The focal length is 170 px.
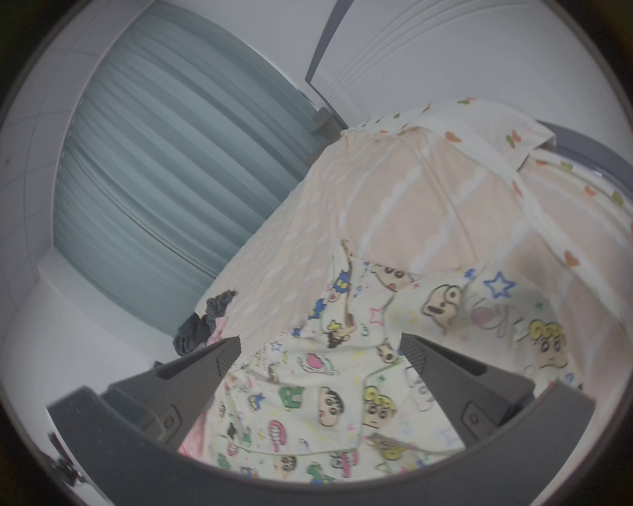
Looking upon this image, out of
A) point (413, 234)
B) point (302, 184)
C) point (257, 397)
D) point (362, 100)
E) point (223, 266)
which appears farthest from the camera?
point (223, 266)

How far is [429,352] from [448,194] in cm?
18.2

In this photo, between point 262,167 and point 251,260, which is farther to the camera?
point 262,167

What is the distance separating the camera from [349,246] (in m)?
0.267

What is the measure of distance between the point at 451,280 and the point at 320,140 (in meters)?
1.491

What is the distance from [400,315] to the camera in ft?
0.517

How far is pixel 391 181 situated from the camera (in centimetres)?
21.3

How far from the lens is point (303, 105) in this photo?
1.070 metres

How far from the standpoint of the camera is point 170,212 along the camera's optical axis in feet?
3.859

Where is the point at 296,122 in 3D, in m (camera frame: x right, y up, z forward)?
(-0.157, 1.041, 1.146)

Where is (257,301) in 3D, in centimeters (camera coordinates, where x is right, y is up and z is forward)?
(-18.0, -14.7, 49.6)

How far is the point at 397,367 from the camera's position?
0.442 ft

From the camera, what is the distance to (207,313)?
0.665m

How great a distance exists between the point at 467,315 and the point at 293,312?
0.291m

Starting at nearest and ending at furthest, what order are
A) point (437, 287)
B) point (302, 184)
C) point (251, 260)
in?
1. point (437, 287)
2. point (251, 260)
3. point (302, 184)

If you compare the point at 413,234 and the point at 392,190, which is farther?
the point at 392,190

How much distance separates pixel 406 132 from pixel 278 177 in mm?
1231

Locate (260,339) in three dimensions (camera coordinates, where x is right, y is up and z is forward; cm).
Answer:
(-13.5, -20.6, 37.4)

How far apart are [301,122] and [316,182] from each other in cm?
105.0

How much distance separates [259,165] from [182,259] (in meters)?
1.165

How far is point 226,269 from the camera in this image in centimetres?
117.2

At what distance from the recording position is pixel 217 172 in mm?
1140

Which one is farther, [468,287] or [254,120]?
[254,120]
